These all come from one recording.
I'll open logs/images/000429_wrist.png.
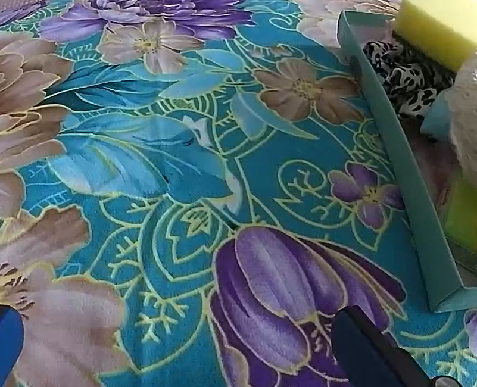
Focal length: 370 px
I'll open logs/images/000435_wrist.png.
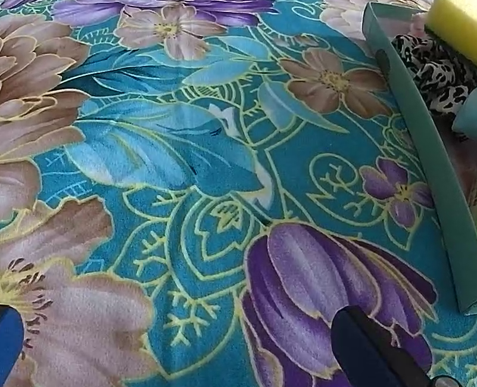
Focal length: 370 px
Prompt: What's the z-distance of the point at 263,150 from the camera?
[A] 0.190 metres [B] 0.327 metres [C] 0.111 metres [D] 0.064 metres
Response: A

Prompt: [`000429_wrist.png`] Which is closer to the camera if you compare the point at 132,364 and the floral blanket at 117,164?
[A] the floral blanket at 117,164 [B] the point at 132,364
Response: B

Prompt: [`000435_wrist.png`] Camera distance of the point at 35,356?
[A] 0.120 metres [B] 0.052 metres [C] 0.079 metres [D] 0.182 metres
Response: A

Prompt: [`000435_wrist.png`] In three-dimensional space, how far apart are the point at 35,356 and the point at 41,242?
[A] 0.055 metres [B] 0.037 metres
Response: A

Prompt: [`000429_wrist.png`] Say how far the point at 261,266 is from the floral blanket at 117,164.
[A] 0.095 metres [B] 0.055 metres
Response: A

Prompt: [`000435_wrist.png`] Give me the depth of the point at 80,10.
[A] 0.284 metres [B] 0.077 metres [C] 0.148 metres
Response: A

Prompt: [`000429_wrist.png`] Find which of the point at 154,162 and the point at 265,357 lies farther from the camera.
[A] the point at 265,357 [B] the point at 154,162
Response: B

